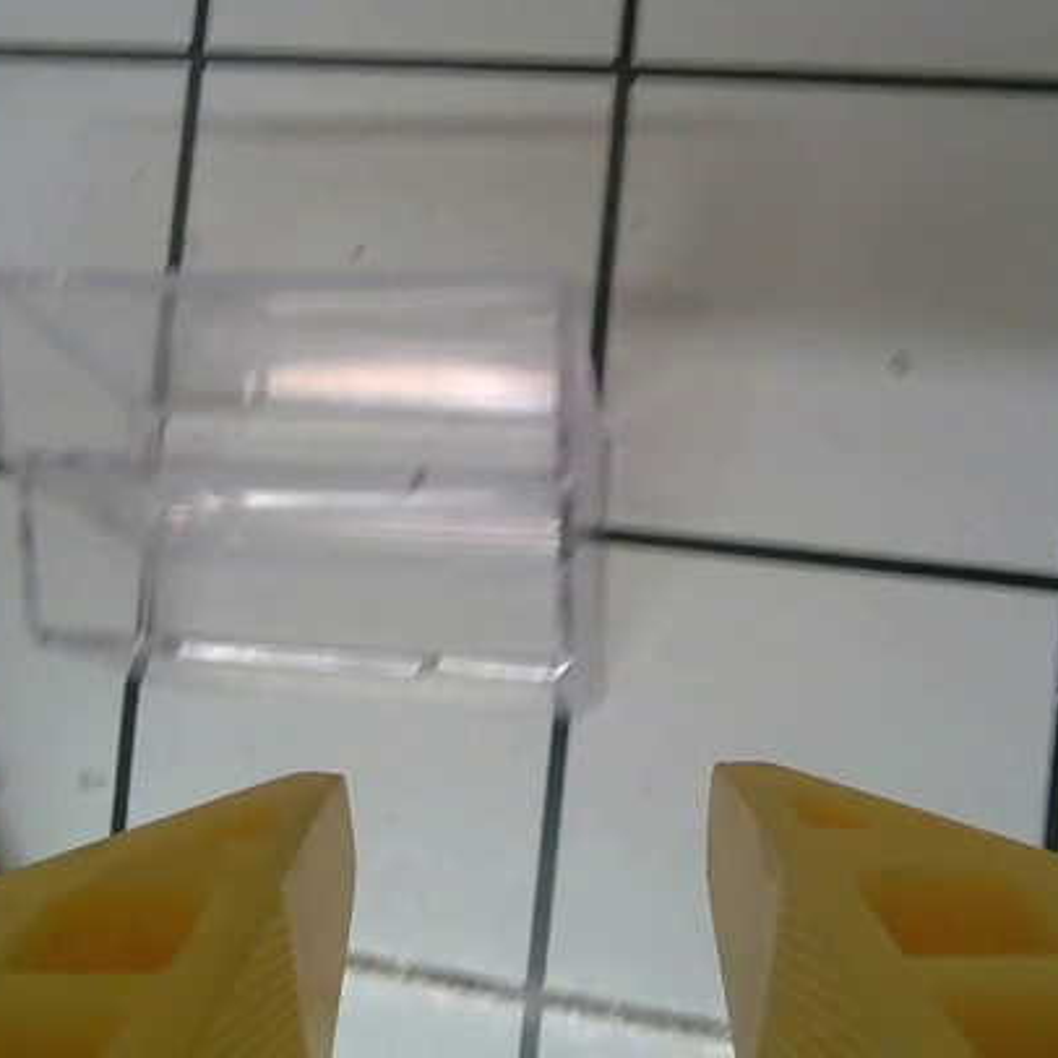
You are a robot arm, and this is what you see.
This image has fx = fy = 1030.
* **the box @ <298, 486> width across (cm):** 8.8
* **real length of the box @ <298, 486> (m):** 0.137
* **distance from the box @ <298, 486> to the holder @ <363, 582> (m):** 0.026
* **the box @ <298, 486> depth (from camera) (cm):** 23.1
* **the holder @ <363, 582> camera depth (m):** 0.228
